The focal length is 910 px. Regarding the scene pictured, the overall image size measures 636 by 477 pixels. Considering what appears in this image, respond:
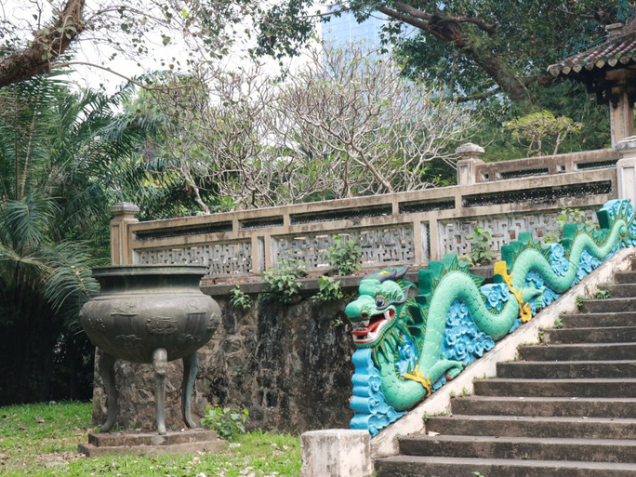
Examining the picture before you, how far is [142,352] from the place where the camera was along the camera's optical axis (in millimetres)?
8518

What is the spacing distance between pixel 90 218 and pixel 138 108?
2.72m

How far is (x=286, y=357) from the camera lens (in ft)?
34.0

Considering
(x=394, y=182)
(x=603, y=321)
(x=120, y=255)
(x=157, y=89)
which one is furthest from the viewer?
(x=394, y=182)

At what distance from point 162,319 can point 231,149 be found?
7.84 metres

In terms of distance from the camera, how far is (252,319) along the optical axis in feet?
35.6

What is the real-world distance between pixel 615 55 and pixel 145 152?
10.5m

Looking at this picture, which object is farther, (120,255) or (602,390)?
(120,255)

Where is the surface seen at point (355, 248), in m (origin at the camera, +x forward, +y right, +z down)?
(10.02, 0.41, 0.11)

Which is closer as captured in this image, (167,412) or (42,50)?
(42,50)

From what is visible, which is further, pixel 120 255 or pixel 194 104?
pixel 194 104

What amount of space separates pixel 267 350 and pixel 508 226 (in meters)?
3.17

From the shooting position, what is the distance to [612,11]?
63.9ft

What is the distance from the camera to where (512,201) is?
9268mm

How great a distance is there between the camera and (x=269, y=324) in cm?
1064

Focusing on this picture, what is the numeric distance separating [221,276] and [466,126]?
928cm

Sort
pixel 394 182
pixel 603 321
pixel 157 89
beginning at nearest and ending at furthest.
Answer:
pixel 603 321 → pixel 157 89 → pixel 394 182

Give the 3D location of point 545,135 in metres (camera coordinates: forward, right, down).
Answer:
(16.88, 4.21, -1.91)

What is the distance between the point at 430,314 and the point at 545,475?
1.52m

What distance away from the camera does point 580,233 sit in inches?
333

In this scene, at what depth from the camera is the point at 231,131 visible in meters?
16.1

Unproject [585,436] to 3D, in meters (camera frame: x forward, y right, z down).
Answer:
(6.29, 1.84, 1.37)

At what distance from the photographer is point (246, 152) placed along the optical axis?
16.4 metres
